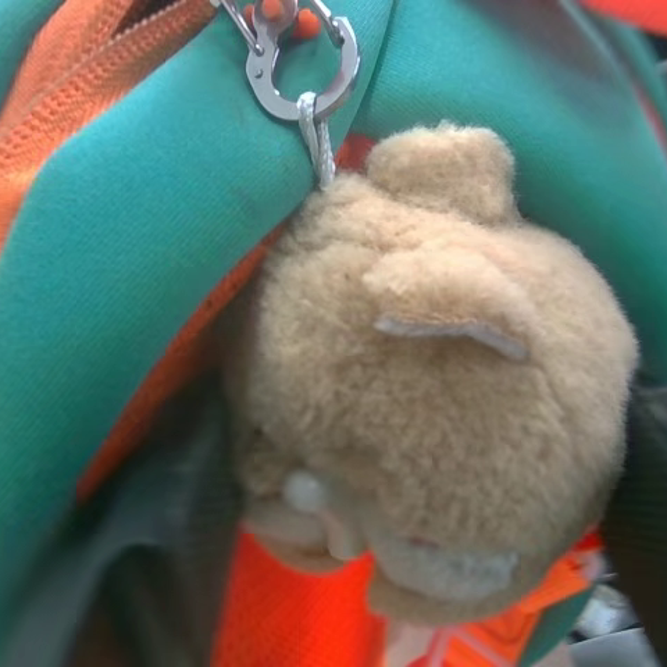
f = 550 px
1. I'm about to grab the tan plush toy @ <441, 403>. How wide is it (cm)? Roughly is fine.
approximately 6 cm
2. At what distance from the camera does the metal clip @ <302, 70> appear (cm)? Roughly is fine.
approximately 7 cm
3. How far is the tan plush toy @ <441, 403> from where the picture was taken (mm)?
approximately 64 mm
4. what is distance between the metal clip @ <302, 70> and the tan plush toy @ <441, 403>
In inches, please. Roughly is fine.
approximately 2 in
